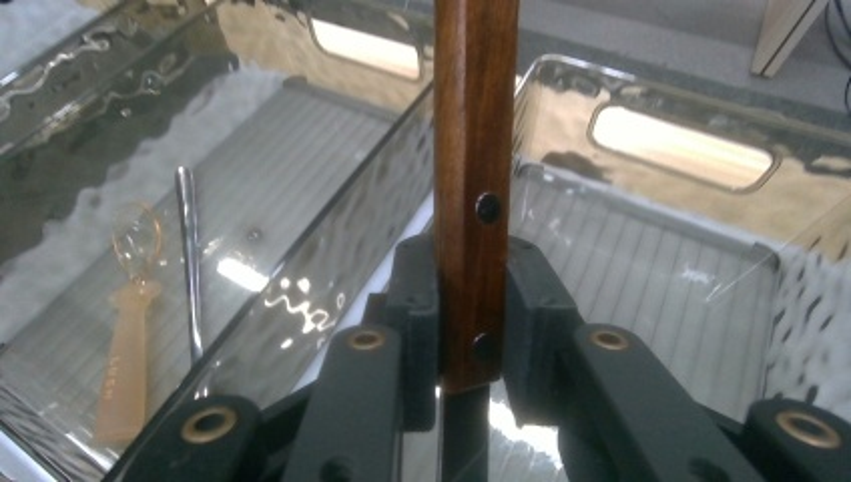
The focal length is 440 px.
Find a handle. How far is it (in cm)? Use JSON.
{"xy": [119, 420], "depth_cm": 19.1}
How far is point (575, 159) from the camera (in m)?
0.256
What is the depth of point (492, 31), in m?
0.073
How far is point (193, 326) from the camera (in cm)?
22.6
